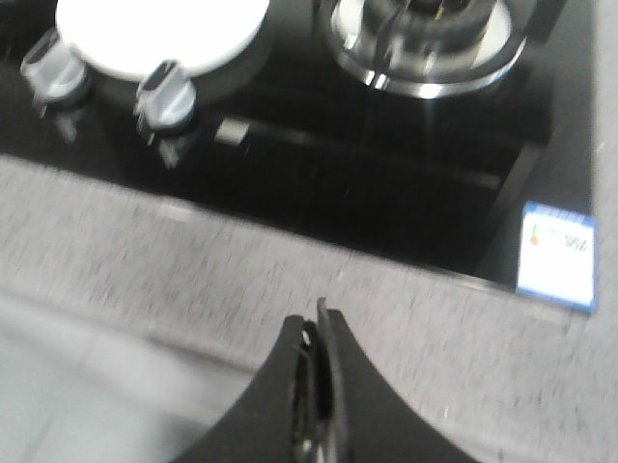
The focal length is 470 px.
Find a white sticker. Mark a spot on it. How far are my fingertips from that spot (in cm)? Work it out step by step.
Where the fingertips would meet: pixel (318, 350), depth ≈ 11.7 cm
White sticker: pixel (555, 255), depth ≈ 30.5 cm
Ahead = object depth − fingertip depth = 30.5 − 11.7 = 18.8 cm
Right of the fingertips ≈ 15.6 cm
Down from the fingertips ≈ -1.0 cm
Straight-line distance = √(ahead² + right² + down²) = √(18.8² + 15.6² + (-1.0)²) = 24.4 cm
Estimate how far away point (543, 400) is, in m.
0.264
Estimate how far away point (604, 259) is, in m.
0.310
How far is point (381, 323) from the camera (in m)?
0.288
